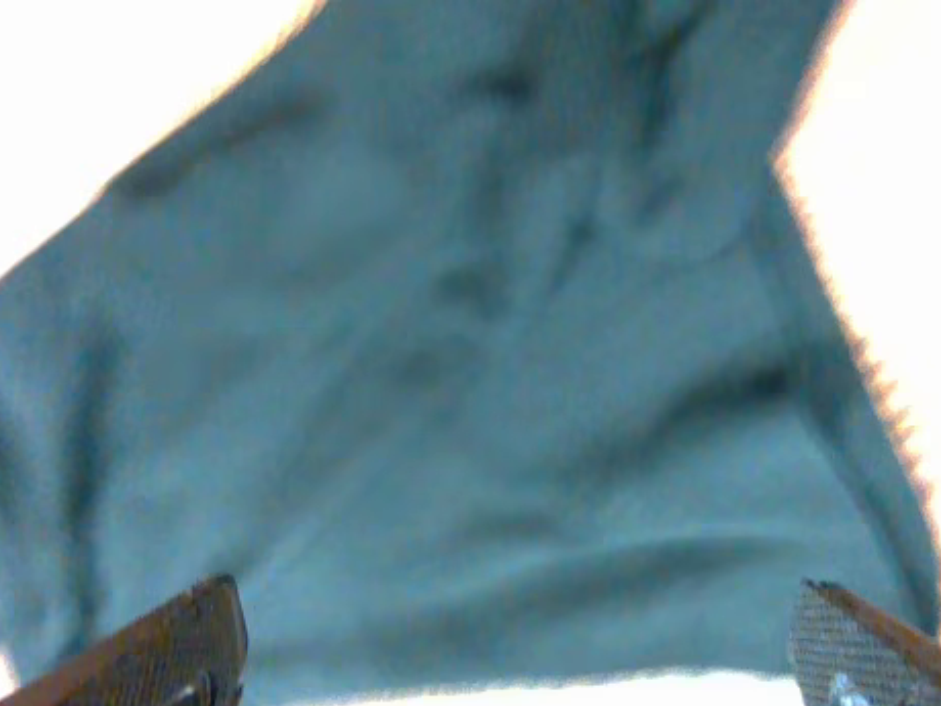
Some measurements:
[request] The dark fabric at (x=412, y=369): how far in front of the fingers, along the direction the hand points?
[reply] 5.5 inches
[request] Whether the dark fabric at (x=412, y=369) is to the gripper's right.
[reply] no
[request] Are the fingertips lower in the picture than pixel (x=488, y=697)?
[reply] no
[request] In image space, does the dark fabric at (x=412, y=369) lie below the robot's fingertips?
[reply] no
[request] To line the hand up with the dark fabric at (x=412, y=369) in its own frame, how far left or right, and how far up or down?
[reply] left 1.7 inches and down 1.1 inches
